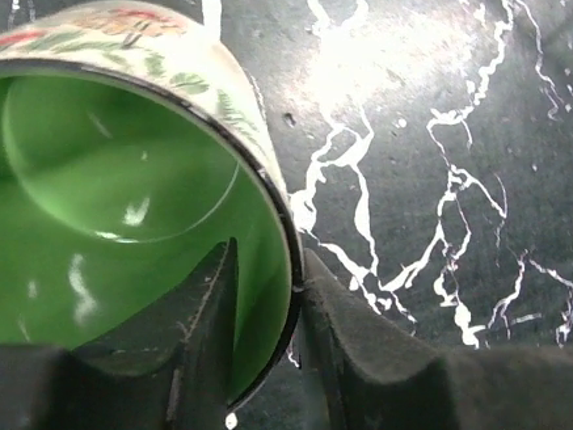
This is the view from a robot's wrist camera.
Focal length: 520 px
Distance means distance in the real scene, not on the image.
<question>Between the spot at <429, 181> and the spot at <211, 37>, what's the distance? Roughly is fine.</question>
<answer>A string stretched from the spot at <429, 181> to the spot at <211, 37> would measure 12 centimetres.</answer>
<question>What's the depth to the spot at <429, 181>? Roughly is fine.</question>
<answer>The spot at <429, 181> is at a depth of 23 centimetres.</answer>
<question>How far from the camera would you say the spot at <262, 79> is? Roughly is fine.</question>
<answer>By my estimate, the spot at <262, 79> is 20 centimetres from the camera.</answer>
<question>what is distance between the spot at <544, 88> and the spot at <262, 79>
Roughly is fine.</question>
<answer>The Euclidean distance from the spot at <544, 88> to the spot at <262, 79> measures 12 centimetres.</answer>
<question>Compute the norm of the vector from the spot at <396, 122> to the spot at <509, 62>. Roughly is fine.</question>
<answer>A string stretched from the spot at <396, 122> to the spot at <509, 62> would measure 5 centimetres.</answer>
<question>Determine whether the spot at <144, 237> is positioned at a distance of less than 9 centimetres from the camera. Answer yes or no.</question>
<answer>No.</answer>
<question>The spot at <396, 122> further away than the spot at <211, 37>? Answer yes or no.</question>
<answer>Yes.</answer>
<question>Report the depth value at the spot at <544, 88>. Roughly is fine.</question>
<answer>From where the picture was taken, the spot at <544, 88> is about 22 centimetres away.</answer>
